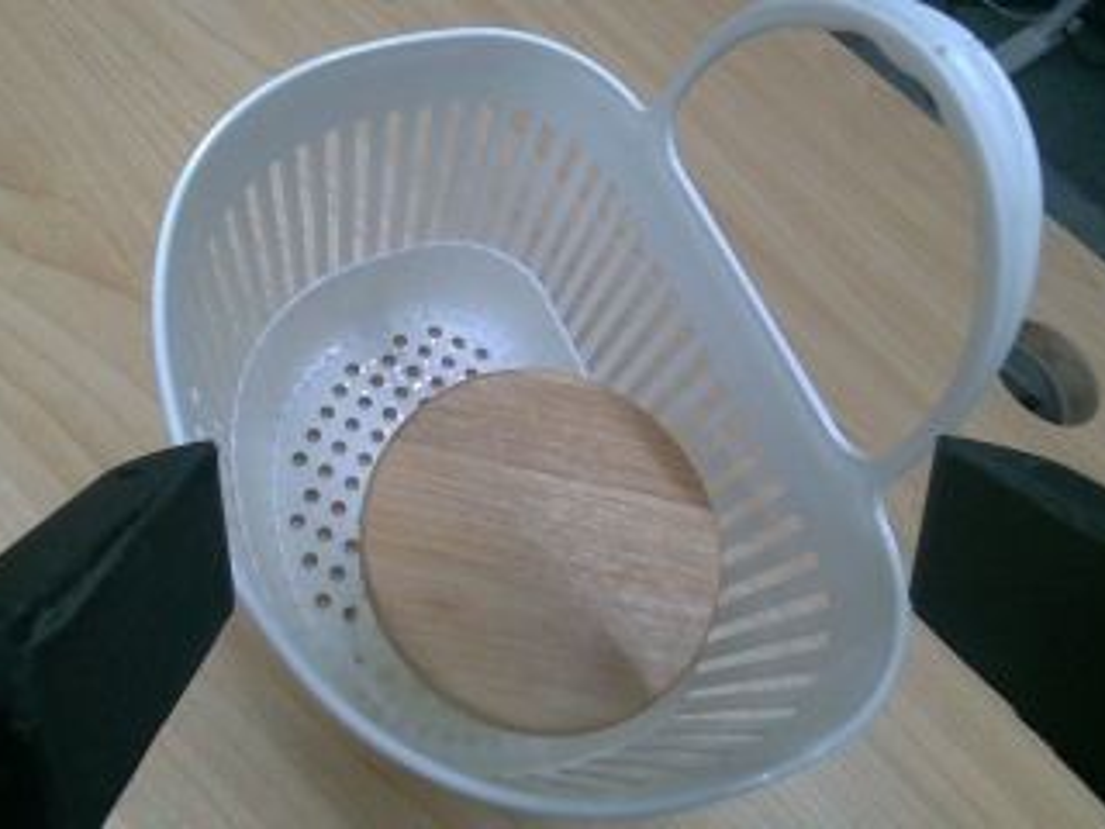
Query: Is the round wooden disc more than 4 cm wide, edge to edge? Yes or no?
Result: Yes
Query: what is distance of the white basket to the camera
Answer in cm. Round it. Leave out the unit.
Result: 22
